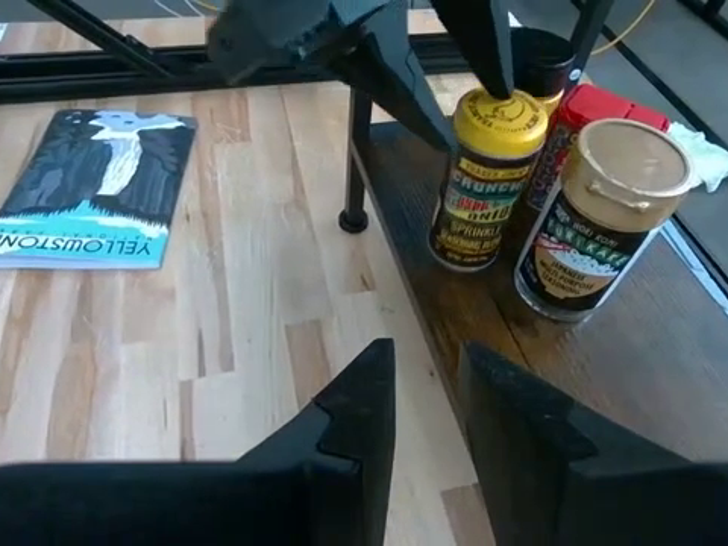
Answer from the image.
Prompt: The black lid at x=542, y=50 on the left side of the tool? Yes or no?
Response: No.

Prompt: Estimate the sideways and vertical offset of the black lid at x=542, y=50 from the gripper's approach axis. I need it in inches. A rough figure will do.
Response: Right by 3 inches; up by 3 inches.

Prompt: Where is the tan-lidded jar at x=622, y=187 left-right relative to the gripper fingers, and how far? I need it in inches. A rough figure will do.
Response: Right by 4 inches.

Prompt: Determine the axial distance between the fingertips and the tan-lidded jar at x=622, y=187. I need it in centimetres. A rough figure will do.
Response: 13 centimetres.

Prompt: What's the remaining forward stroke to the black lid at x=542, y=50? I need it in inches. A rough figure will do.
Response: 9 inches.

